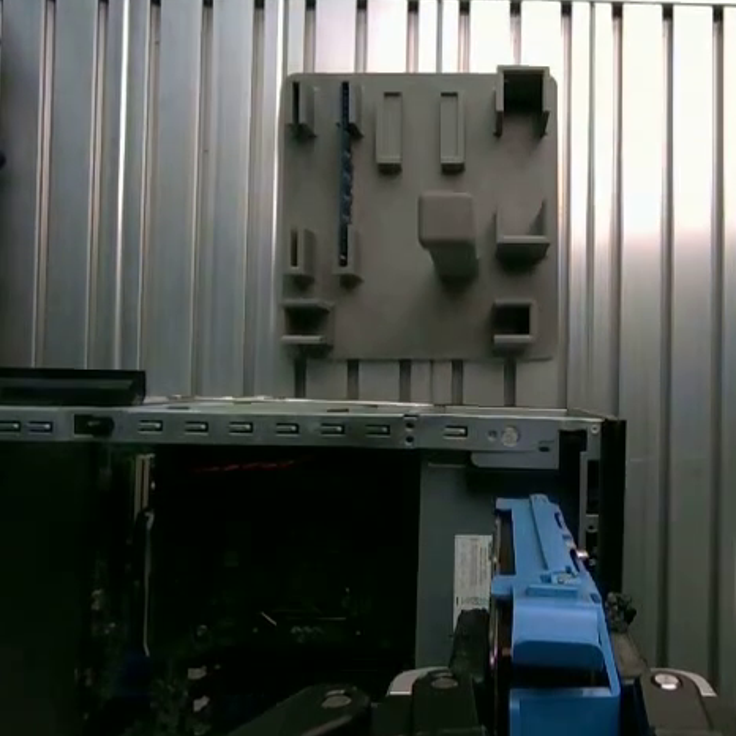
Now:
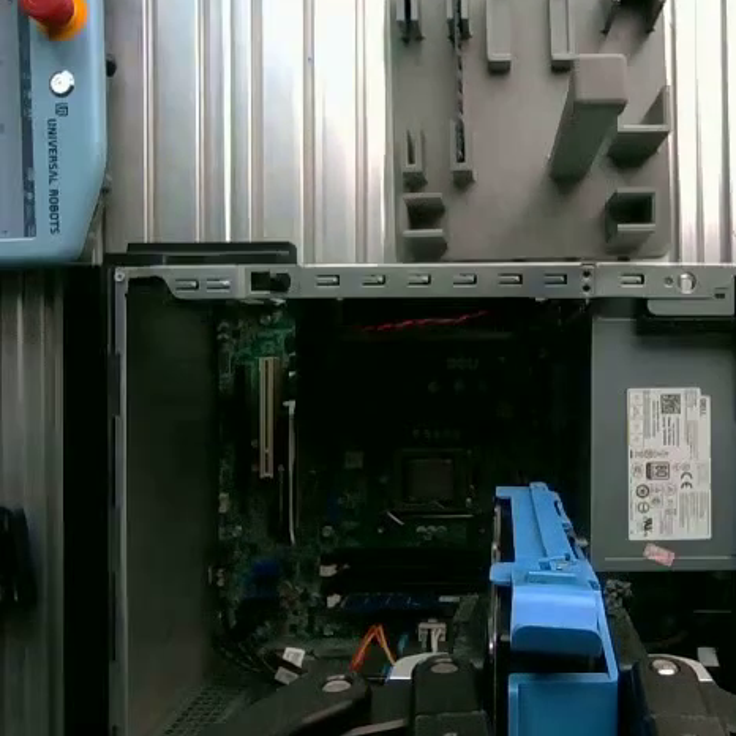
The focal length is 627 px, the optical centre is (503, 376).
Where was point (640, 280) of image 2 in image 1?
[464, 432]
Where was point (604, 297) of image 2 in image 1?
[427, 448]
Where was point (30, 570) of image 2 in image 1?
out of view
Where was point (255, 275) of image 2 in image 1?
[78, 418]
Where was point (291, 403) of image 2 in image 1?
[151, 515]
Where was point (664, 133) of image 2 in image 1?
[546, 243]
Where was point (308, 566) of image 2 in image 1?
[181, 665]
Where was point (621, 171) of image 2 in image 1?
[509, 274]
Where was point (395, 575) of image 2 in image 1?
[267, 677]
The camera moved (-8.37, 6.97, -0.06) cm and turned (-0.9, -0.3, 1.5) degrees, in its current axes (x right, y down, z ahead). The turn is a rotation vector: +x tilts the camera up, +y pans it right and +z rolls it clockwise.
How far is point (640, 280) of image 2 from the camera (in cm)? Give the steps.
Same point in image 1: (464, 432)
Lens distortion: small
Corrected for the turn = (464, 432) rotated by (0.9, 0.3, -1.5) degrees = (469, 423)
Parallax in x = 469 - 640 = -171 px
Pixels from centre = 469 - 503 = -34 px
Depth = (focal length · move right - pixels from centre · move ahead) / parallax = (627 · (-8.37) - (-34) · (-0.06)) / (-171) = (-5247.99 - 2.04) / (-171) = -5250.03 / (-171) = 30.7 cm
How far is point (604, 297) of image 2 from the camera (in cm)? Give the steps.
Same point in image 1: (427, 448)
Lens distortion: small
Corrected for the turn = (427, 448) rotated by (0.9, 0.3, -1.5) degrees = (432, 440)
Parallax in x = 432 - 604 = -172 px
Pixels from centre = 432 - 503 = -71 px
Depth = (focal length · move right - pixels from centre · move ahead) / parallax = (627 · (-8.37) - (-71) · (-0.06)) / (-172) = (-5247.99 - 4.26) / (-172) = -5252.25 / (-172) = 30.5 cm
